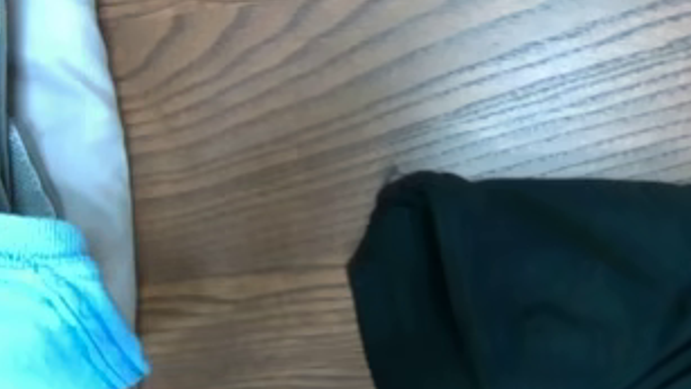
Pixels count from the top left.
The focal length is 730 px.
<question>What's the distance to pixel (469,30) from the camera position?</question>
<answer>Pixel (469,30) sits about 33.7 cm away.</answer>
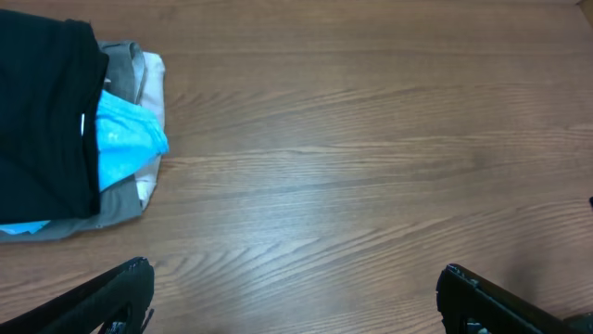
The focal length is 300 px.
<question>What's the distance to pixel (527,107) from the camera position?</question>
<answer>Pixel (527,107) sits about 69.3 cm away.</answer>
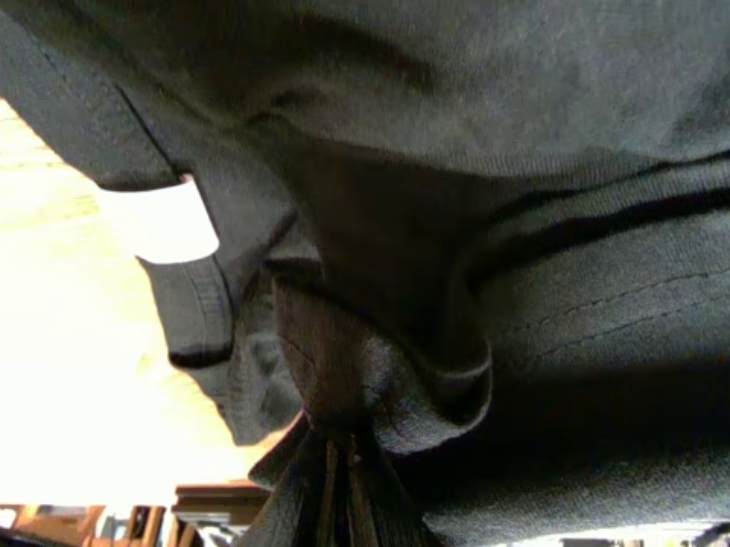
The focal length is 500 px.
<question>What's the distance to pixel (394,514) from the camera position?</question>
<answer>Pixel (394,514) sits about 6.1 cm away.</answer>
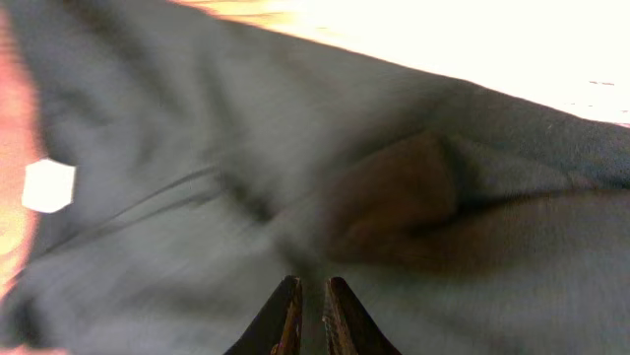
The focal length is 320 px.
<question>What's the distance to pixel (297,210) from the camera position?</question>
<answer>Pixel (297,210) sits about 14.9 cm away.</answer>
